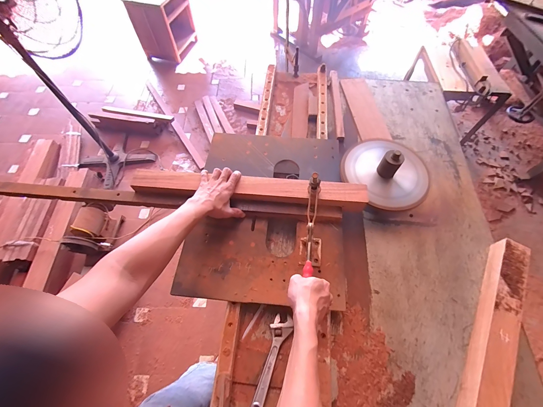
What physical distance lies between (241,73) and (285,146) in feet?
6.312

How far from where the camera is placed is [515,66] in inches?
66.27

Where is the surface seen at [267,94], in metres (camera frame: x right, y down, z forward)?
(-0.016, -0.418, 0.955)

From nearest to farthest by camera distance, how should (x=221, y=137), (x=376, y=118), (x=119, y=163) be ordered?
(x=221, y=137), (x=376, y=118), (x=119, y=163)

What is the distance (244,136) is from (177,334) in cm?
107.2

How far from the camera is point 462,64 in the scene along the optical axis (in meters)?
1.540

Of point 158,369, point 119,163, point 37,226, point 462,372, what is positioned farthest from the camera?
point 119,163

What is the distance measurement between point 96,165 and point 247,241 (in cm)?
164.6

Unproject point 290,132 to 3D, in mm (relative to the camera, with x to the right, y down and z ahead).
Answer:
(64, -245, 861)

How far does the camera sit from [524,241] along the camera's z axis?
147.8 cm

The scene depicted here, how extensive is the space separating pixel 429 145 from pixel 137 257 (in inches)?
35.98

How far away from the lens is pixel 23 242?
1.303 metres

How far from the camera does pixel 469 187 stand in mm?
757

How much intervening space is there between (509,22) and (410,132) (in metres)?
1.134

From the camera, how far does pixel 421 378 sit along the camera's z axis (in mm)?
536

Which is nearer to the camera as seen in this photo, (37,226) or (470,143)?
(37,226)

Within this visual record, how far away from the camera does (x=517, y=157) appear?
178.4 cm

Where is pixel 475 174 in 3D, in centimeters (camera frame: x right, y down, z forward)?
(140.8, -20.1, 172.6)

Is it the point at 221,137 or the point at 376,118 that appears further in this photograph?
the point at 376,118

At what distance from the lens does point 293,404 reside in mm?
317

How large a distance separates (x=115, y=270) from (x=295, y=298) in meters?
0.286

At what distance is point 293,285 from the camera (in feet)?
1.544

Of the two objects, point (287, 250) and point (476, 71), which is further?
point (476, 71)
